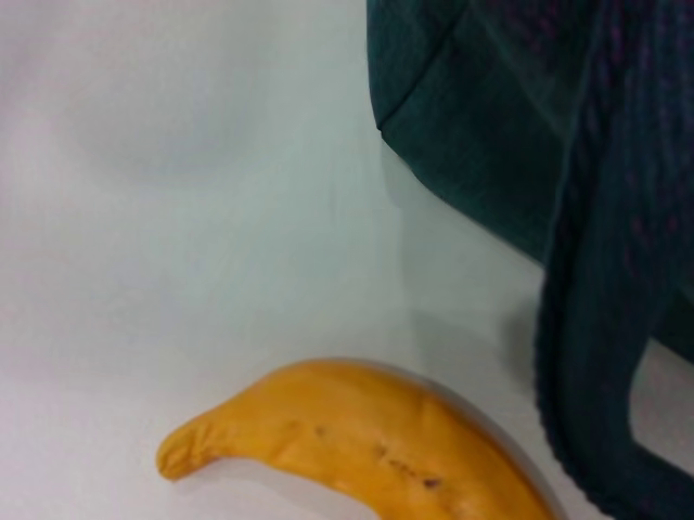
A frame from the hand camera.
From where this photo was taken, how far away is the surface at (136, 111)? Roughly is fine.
21 cm
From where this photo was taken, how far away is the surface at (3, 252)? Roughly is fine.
20 cm
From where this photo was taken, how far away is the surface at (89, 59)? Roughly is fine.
22 cm
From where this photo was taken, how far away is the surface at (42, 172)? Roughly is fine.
21 cm
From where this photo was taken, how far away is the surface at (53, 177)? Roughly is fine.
21 cm
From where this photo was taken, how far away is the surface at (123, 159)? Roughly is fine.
21 cm
